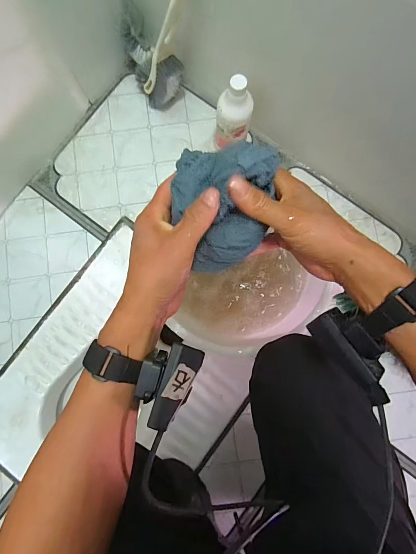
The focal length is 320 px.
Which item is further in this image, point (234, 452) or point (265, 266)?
point (234, 452)

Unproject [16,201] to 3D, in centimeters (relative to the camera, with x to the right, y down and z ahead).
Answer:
(-42.6, -16.8, 70.0)

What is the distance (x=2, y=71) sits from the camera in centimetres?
52.2

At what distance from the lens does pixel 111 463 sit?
10.14 inches

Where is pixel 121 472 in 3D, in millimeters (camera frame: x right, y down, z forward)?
(-73, 165, 265)

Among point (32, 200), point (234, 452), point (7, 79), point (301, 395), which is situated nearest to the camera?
point (301, 395)

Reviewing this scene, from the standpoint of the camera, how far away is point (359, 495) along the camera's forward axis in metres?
0.319

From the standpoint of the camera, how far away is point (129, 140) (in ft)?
2.354

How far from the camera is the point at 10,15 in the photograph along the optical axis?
0.475 m

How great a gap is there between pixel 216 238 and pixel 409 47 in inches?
20.52

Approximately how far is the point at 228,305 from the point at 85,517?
360 millimetres

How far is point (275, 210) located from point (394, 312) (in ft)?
0.411

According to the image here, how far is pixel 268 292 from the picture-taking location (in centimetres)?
54.9

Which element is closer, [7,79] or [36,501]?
[36,501]

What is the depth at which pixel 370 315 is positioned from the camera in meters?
0.268

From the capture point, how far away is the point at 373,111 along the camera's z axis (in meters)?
0.601

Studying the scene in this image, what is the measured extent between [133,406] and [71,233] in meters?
0.523

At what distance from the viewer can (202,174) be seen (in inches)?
10.86

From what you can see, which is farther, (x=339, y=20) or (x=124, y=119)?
(x=124, y=119)

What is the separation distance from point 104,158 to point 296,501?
72.0cm

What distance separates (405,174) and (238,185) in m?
0.508

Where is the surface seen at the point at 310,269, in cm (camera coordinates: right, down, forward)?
(9.7, -0.7, 29.8)

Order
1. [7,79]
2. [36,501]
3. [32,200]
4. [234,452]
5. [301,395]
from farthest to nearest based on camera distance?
[32,200] → [234,452] → [7,79] → [301,395] → [36,501]
